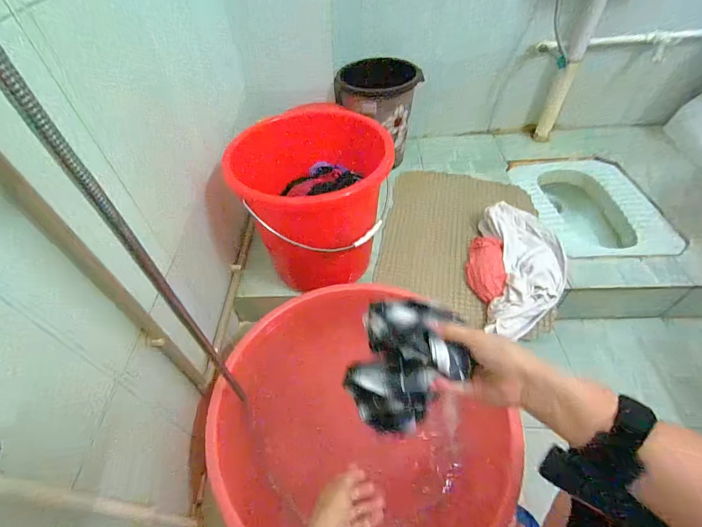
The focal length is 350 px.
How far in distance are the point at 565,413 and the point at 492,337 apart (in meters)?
0.086

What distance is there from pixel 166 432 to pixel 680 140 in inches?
73.08

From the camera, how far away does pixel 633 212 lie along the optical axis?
1.073 metres

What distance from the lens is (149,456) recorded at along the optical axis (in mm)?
555

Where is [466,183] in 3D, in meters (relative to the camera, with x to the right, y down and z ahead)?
(0.379, -0.259, 1.176)

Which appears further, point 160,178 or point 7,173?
point 160,178

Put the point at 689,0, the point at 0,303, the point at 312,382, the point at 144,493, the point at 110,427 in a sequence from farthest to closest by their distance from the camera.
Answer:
the point at 689,0 > the point at 312,382 > the point at 144,493 > the point at 110,427 > the point at 0,303

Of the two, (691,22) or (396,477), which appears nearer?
(396,477)

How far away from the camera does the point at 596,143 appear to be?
1405 millimetres

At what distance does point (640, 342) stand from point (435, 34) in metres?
1.125

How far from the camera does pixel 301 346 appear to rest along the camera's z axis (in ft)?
2.414

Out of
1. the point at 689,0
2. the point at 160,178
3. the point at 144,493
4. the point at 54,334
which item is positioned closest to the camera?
the point at 54,334

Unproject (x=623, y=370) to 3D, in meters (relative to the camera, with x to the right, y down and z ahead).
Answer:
(0.674, 0.267, 0.886)

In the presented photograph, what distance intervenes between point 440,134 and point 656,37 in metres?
0.670

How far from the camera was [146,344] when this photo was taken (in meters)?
0.562

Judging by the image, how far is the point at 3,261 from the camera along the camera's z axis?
34.8 cm

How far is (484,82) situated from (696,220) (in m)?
0.838

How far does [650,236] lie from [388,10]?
40.83 inches

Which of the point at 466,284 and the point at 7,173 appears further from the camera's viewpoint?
the point at 466,284

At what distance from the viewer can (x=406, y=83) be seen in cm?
109.1

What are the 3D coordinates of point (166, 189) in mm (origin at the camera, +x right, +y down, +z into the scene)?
(-355, -142, 660)

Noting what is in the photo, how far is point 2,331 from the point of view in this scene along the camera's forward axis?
0.343 m

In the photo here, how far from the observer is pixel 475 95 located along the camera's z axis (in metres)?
1.350
